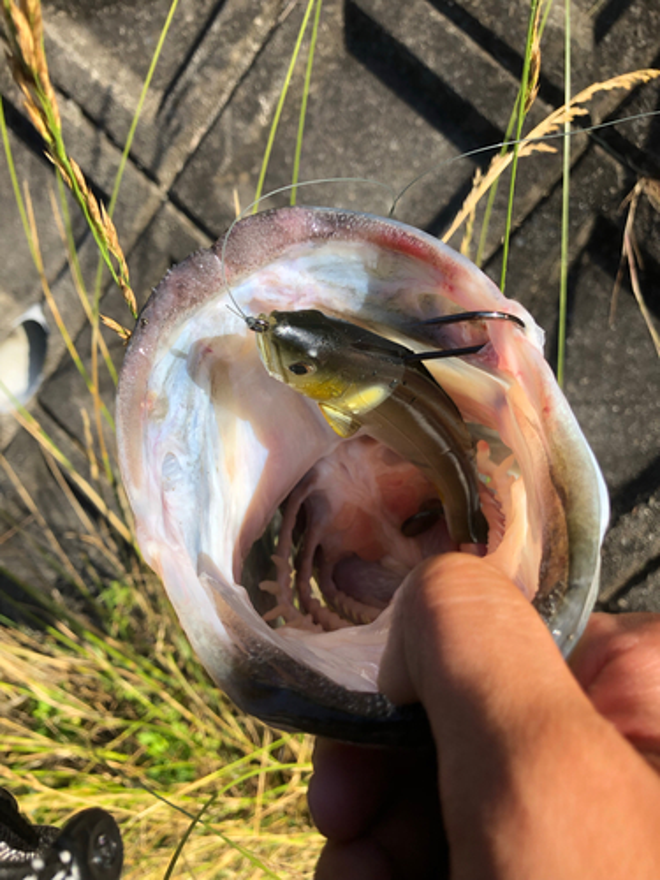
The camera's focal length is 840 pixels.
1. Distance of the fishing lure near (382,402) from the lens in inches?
Approximately 6.7 inches
